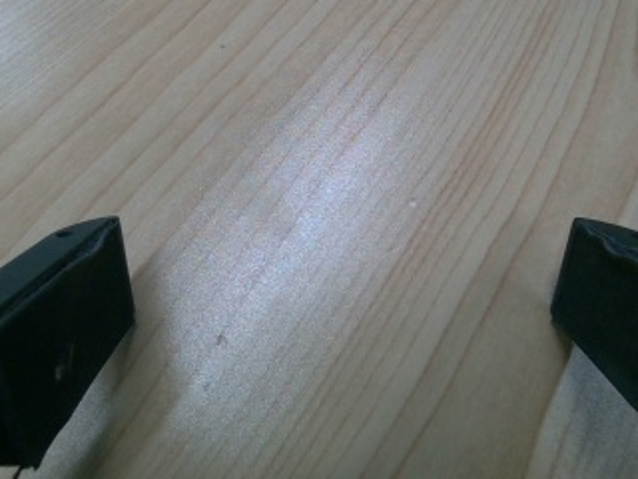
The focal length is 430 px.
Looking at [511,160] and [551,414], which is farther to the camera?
[511,160]

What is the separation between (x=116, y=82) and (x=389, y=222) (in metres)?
0.086

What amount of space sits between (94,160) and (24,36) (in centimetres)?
5.2

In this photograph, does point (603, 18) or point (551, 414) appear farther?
point (603, 18)

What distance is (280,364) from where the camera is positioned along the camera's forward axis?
0.093m

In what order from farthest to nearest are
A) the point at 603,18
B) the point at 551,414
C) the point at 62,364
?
the point at 603,18 → the point at 551,414 → the point at 62,364

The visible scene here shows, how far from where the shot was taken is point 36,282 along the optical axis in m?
0.062

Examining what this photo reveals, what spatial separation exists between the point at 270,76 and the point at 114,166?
49 millimetres

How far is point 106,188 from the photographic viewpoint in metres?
0.108

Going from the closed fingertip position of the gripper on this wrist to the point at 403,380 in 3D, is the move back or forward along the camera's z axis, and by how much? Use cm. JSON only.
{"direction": "back", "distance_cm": 1.9}

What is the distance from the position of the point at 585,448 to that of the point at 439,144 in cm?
7.6

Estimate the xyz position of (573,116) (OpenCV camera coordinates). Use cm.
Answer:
(7.0, -3.4, 11.9)

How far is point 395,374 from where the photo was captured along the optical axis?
9.3 centimetres

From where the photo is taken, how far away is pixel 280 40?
128 mm

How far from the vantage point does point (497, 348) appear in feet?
0.312

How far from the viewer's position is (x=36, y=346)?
6.0 centimetres

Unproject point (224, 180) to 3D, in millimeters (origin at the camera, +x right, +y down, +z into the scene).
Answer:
(-24, -15, 109)

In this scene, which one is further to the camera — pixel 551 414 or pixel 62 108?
pixel 62 108

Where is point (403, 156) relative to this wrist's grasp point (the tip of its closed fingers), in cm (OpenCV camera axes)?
(1.3, -2.4, 0.2)

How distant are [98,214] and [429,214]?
8.1cm

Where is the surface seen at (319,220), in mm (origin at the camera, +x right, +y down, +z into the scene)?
(0, -5, 106)

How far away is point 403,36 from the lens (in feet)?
0.425

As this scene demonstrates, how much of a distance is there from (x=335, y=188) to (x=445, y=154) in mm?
31

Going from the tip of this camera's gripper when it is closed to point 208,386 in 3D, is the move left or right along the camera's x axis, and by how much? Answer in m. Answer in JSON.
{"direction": "left", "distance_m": 0.032}

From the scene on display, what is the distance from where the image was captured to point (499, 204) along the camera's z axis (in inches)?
4.27

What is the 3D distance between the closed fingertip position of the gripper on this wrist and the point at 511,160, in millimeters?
47

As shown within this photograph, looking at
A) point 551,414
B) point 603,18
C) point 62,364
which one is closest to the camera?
point 62,364
